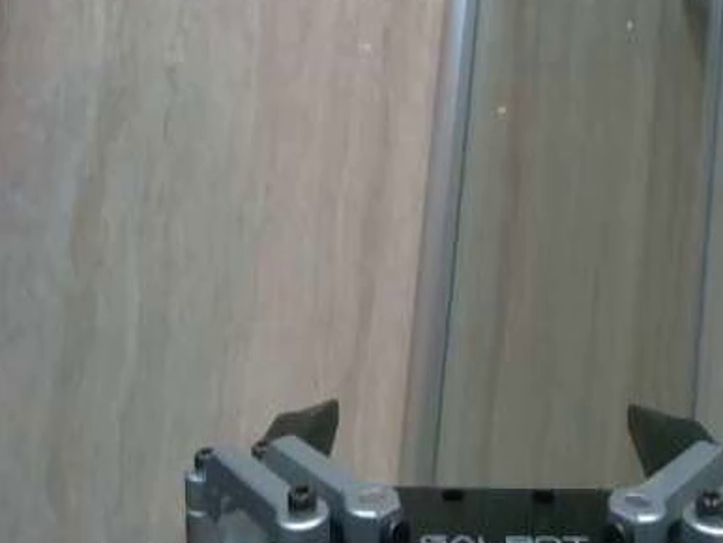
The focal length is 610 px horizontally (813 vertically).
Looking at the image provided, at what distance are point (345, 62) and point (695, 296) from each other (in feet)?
1.448

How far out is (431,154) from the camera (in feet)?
2.653

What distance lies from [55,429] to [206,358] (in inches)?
5.50

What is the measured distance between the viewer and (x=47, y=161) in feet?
1.936

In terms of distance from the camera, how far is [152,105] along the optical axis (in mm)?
632

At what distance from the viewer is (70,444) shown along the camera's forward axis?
618 mm

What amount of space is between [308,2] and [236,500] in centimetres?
62.9

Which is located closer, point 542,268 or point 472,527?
point 472,527

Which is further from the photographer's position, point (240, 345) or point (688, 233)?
point (240, 345)

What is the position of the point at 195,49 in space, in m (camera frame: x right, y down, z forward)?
(-0.167, -0.172, 0.649)

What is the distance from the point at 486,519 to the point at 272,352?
60.1cm

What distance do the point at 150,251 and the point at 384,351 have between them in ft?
0.975

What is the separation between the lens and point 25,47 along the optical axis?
1.888 feet

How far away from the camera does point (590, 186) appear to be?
2.084ft

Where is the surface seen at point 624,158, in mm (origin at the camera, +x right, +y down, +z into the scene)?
(277, -89, 603)

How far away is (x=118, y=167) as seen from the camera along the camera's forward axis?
0.620 meters

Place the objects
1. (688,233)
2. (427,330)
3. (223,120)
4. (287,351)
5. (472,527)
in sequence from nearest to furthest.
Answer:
(472,527) < (688,233) < (223,120) < (287,351) < (427,330)

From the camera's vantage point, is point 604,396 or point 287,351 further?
point 287,351

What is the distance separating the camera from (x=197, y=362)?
0.671 m

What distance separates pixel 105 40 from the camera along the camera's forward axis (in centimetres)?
60.7

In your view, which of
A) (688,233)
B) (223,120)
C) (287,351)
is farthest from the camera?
(287,351)

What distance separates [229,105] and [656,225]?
1.485ft

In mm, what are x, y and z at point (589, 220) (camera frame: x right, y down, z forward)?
(249, -42, 635)
